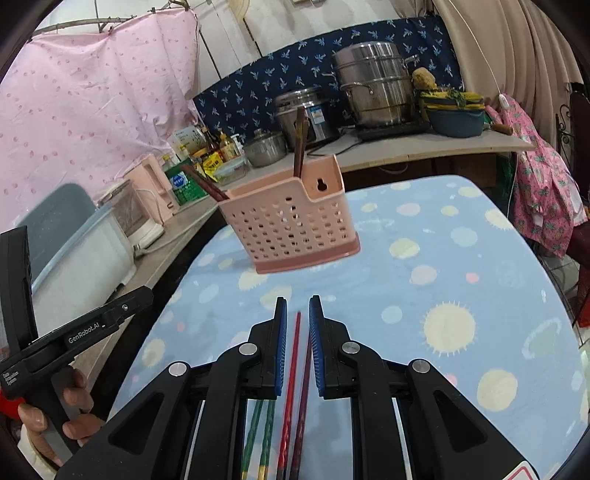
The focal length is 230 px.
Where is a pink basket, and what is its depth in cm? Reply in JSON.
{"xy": [290, 222], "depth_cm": 33.2}
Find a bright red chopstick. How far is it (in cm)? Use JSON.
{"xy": [285, 440], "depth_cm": 16.6}
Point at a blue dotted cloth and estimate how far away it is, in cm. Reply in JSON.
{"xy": [443, 284], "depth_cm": 24.4}
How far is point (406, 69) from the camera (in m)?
0.56
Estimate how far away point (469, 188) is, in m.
0.37
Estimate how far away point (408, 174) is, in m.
0.66
